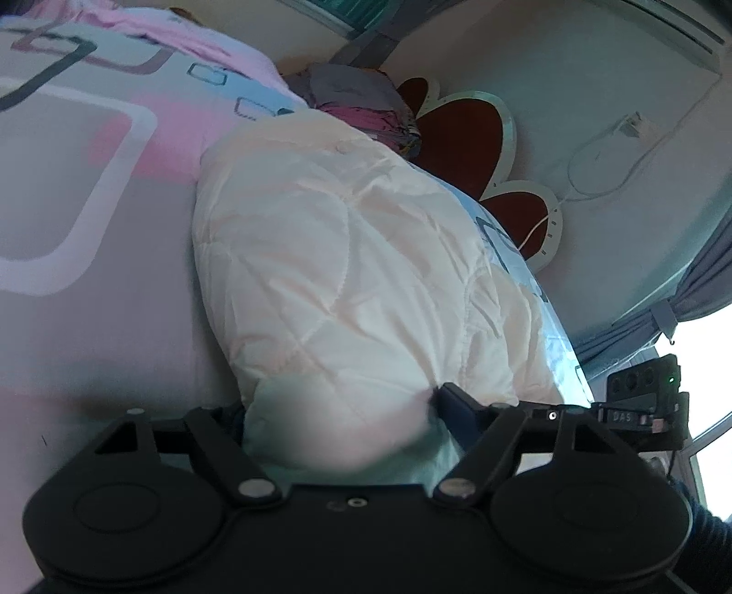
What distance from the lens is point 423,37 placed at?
4.843ft

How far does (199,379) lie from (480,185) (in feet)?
4.66

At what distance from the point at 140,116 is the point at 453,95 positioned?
65.74 inches

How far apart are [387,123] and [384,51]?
651mm

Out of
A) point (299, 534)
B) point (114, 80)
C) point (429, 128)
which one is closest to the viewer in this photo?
point (299, 534)

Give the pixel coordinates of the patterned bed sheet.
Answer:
(82,228)

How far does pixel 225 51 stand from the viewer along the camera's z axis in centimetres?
54.0

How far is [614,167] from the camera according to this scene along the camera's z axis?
90.1 cm

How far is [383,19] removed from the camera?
1.33 metres

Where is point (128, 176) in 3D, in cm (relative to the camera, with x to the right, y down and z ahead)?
(-15.2, -8.7, 17.4)

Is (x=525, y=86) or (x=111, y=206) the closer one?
(x=111, y=206)

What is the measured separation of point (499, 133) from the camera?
1237mm

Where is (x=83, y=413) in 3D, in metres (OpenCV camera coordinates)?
(-0.113, 0.044, 0.101)

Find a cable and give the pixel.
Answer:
(570, 169)

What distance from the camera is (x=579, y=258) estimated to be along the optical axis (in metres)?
1.01

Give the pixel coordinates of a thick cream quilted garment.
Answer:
(347, 273)

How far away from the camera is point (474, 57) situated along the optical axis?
1.43 metres

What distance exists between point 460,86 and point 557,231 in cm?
101.2

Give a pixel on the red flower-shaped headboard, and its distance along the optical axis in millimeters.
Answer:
(462, 136), 1385 millimeters

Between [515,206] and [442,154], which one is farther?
[442,154]

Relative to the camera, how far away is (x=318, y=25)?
1335mm
